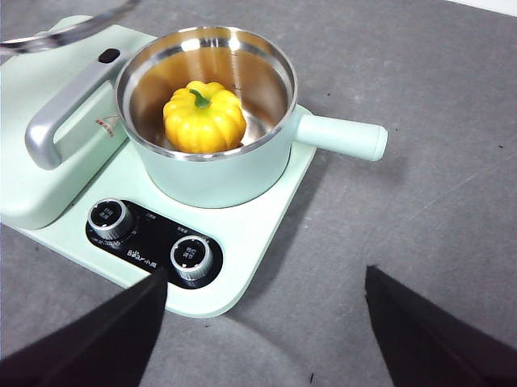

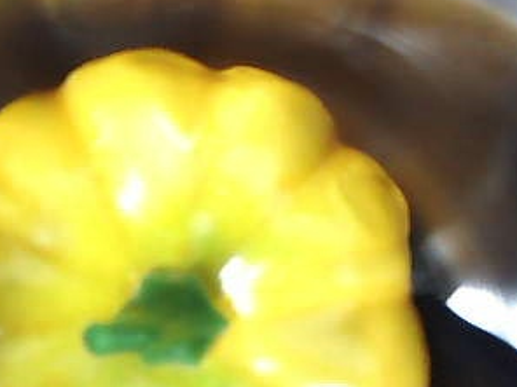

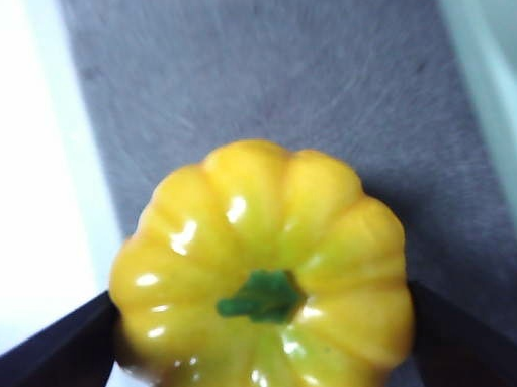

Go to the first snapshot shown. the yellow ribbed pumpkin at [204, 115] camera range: 14 inches
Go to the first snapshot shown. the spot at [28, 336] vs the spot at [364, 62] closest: the spot at [28, 336]
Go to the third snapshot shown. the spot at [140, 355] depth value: 4 inches
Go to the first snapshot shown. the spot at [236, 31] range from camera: 14 inches
